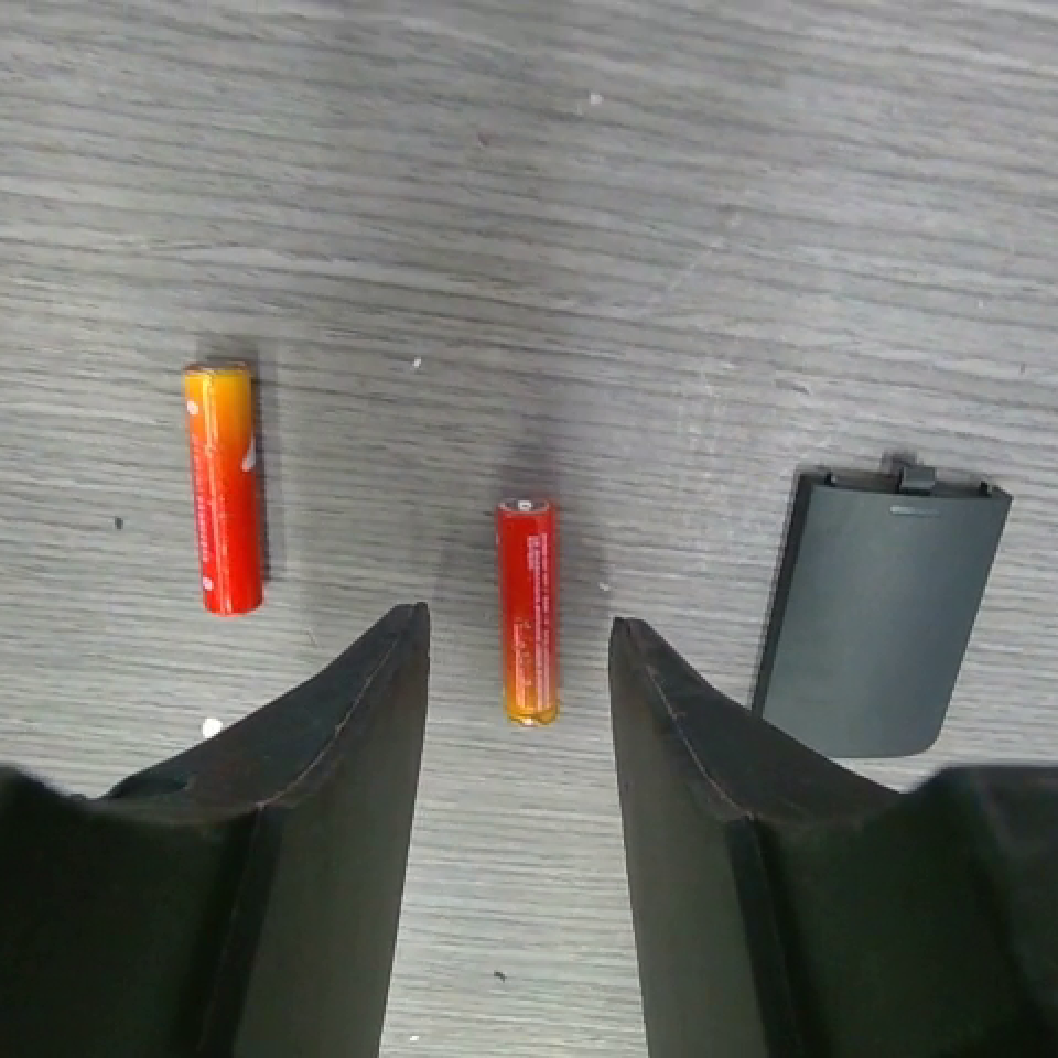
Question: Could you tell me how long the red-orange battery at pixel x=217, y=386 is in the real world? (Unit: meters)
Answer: I make the red-orange battery at pixel x=217, y=386 about 0.042 meters.

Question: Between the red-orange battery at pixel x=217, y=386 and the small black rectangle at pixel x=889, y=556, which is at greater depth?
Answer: The small black rectangle lies farther out.

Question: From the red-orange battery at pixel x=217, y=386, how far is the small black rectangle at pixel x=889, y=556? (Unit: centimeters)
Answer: Looks like 11.8 centimeters.

